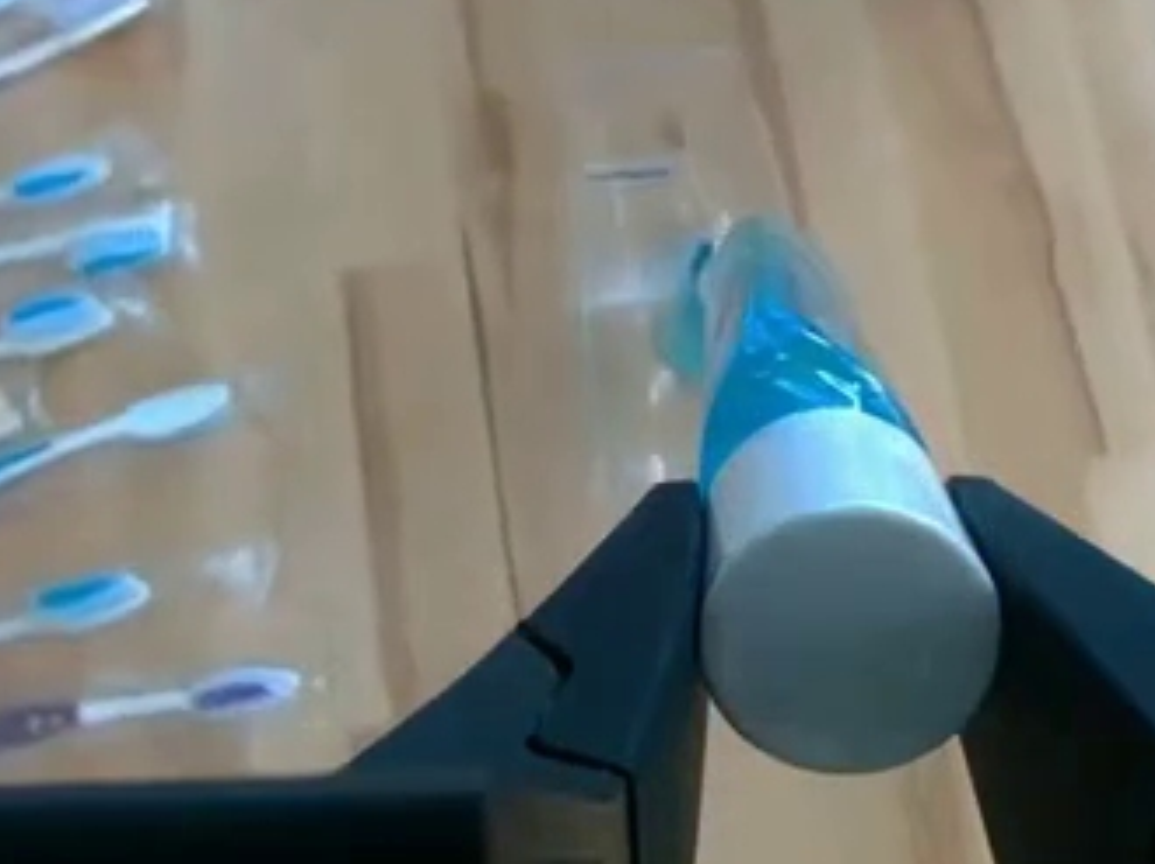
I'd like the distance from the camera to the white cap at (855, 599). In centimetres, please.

It's about 8.3 cm away.

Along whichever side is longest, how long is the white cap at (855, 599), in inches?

I'd guess 1.2 in.

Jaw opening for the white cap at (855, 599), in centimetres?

2.1 cm or so.

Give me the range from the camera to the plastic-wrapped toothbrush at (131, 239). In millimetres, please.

Its depth is about 381 mm.

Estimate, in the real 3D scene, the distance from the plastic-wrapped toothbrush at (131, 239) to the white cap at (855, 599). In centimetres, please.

I get 37.0 cm.

